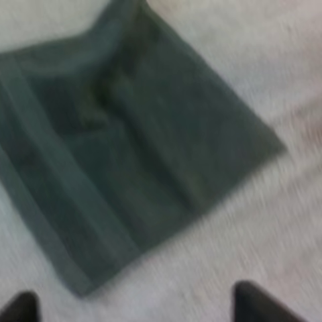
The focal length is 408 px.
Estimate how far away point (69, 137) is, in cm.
38.0
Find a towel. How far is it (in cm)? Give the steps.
Pixel: (114, 141)
Opposite edges: (54, 41), (183, 227)
Apparent span = √((183 − 54)² + (227 − 41)²) = 226 px
Physical span ≈ 22.7 cm
Distance from the camera = focal length × physical span ÷ apparent span = 408 × 22.7 ÷ 226 = 41.0 cm
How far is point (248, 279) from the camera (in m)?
0.359
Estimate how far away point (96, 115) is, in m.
0.395
